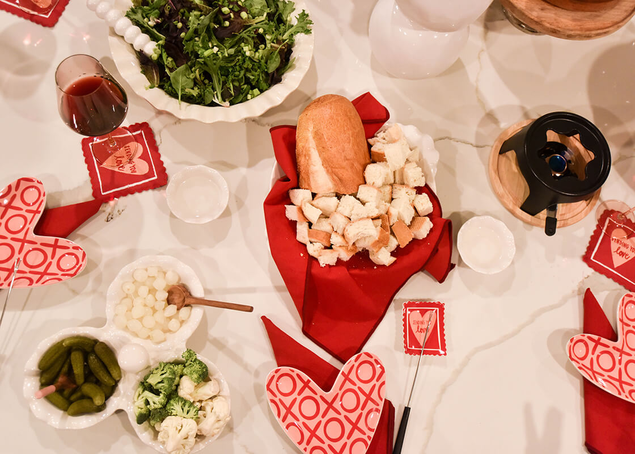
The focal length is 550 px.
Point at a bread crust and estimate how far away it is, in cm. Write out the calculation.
Position in the image: (331, 147)
Edge pixels: (328, 95), (333, 191)
Apparent size = √((333 - 328)² + (191 - 95)²) = 96 px
Real size ≈ 14.0 cm
Distance = focal length × real size / apparent size = 550 × 14.0 / 96 = 80.2 cm
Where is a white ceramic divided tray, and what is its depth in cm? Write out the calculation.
Position in the image: (116, 345)
Edge pixels: (49, 423), (202, 286)
Apparent size = √((202 - 49)² + (423 - 286)²) = 205 px
Real size ≈ 28.9 cm
Distance = focal length × real size / apparent size = 550 × 28.9 / 205 = 77.5 cm
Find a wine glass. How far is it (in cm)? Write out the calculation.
Position in the image: (94, 109)
Edge pixels: (69, 57), (122, 164)
Apparent size = √((122 - 69)² + (164 - 57)²) = 119 px
Real size ≈ 16.7 cm
Distance = focal length × real size / apparent size = 550 × 16.7 / 119 = 77.2 cm
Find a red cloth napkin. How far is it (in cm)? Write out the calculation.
Position in the image: (352, 280)
Edge pixels: (292, 126), (365, 341)
Apparent size = √((365 - 292)² + (341 - 126)²) = 227 px
Real size ≈ 33.7 cm
Distance = focal length × real size / apparent size = 550 × 33.7 / 227 = 81.7 cm
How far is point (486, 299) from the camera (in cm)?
89.0
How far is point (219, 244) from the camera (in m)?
0.881
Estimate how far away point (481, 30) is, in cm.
97.6
